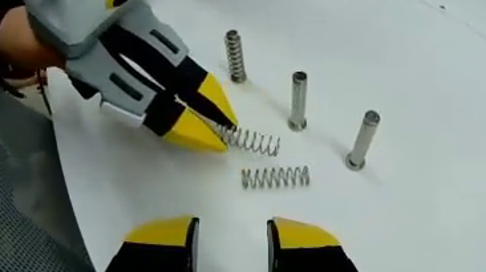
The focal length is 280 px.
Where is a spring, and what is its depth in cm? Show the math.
Location: (274, 178)
Edge pixels: (242, 179), (308, 176)
Apparent span = sqrt((308 - 242)**2 + (179 - 176)**2) = 66 px
True span ~ 5.3 cm
Distance from the camera = focal length * true span / apparent span = 280 * 5.3 / 66 = 22.5 cm
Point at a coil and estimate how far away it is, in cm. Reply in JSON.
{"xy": [247, 139], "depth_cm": 24.5}
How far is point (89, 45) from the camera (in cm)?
16.7
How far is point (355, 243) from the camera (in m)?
0.166
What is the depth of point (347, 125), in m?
0.240
